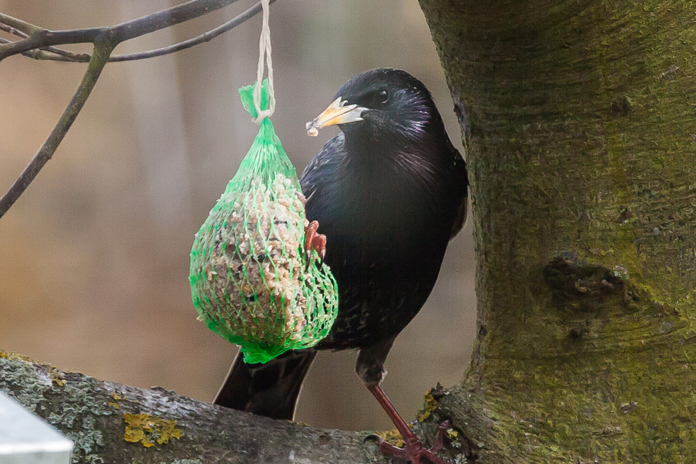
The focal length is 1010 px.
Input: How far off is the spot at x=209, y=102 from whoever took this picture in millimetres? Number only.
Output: 667
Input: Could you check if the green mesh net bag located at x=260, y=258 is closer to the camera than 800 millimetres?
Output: Yes
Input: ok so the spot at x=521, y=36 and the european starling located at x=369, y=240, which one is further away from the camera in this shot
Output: european starling located at x=369, y=240
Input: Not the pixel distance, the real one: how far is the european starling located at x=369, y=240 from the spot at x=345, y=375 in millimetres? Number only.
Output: 234
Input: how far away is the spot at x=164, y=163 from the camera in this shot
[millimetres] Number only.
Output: 662
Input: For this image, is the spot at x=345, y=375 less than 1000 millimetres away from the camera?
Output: Yes
